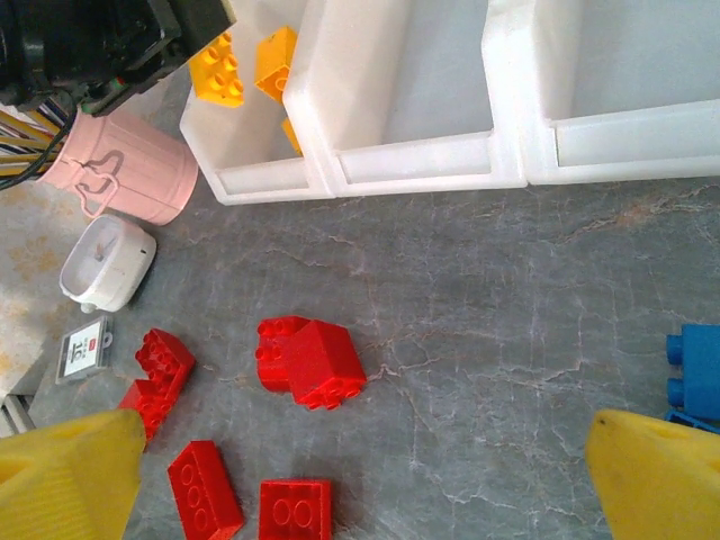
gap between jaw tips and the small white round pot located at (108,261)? 15.8 inches
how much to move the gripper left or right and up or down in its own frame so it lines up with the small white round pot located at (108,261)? left 9.5 inches, then down 4.1 inches
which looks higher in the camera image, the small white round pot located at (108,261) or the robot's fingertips the small white round pot located at (108,261)
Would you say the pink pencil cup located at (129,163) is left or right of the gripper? left
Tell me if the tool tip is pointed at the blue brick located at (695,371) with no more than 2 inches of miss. no
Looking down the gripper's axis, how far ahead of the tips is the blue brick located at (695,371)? 2.0 inches
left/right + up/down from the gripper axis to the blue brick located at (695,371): right 4.5 inches, then down 1.0 inches
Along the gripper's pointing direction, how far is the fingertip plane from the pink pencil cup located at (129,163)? 12.7 inches
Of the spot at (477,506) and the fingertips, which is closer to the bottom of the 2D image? the spot at (477,506)
